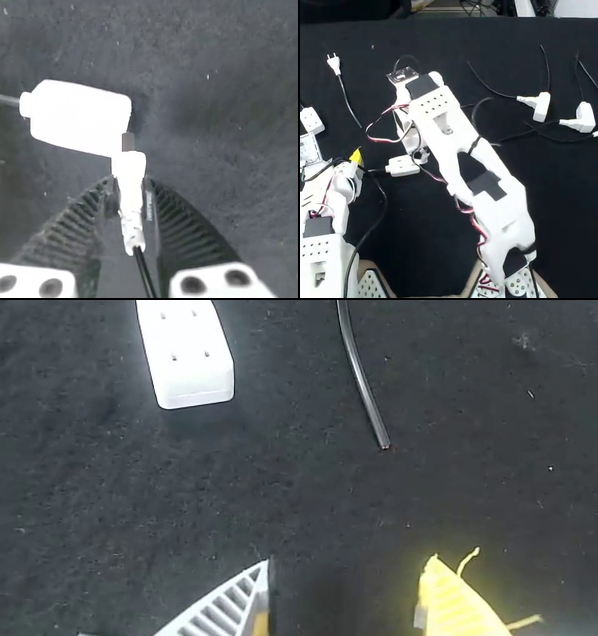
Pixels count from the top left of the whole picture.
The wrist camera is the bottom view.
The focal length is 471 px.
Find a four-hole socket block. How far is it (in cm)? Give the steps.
Location: (184, 346)
Edges: (146, 353), (225, 336)
Size in pixels = √((225 - 146)² + (353 - 336)²) = 81 px
Actual size ≈ 3.0 cm
Distance from the camera = focal length × actual size / size in pixels = 471 × 3.0 / 81 = 17.4 cm
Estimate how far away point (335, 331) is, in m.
0.226
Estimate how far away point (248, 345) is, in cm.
21.3
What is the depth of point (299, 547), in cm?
17.6
